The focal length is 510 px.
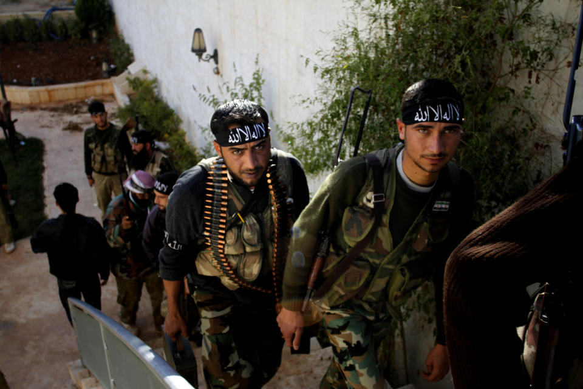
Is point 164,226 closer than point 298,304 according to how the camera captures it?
No

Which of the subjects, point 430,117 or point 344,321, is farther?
point 344,321

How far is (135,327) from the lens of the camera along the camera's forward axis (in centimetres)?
579

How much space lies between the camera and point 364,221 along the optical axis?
8.64ft

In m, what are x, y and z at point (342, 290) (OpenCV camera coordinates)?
(0.28, 0.52, 2.78)

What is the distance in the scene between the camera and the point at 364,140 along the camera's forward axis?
3.81m

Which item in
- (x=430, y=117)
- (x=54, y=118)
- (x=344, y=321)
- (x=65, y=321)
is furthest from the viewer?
(x=54, y=118)

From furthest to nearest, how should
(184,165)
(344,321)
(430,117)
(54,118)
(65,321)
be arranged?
(54,118)
(184,165)
(65,321)
(344,321)
(430,117)

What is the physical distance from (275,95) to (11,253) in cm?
466

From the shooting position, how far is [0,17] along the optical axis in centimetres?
2047

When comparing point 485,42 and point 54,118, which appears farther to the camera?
point 54,118

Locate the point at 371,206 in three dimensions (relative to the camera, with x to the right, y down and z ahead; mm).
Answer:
(412, 61, 2611)

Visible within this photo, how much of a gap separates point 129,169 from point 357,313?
496cm

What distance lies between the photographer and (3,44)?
63.5 ft

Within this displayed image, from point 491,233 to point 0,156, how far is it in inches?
482

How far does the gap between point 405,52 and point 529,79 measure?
2.64 ft

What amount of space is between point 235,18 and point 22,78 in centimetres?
1273

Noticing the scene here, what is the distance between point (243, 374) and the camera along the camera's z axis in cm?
326

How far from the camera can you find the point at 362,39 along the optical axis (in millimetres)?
4199

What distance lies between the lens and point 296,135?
5477 millimetres

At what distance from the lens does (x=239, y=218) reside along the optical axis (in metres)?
3.13

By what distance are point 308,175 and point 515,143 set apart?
2.77 meters

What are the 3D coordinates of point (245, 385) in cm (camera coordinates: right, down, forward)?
(-30, 123, 327)
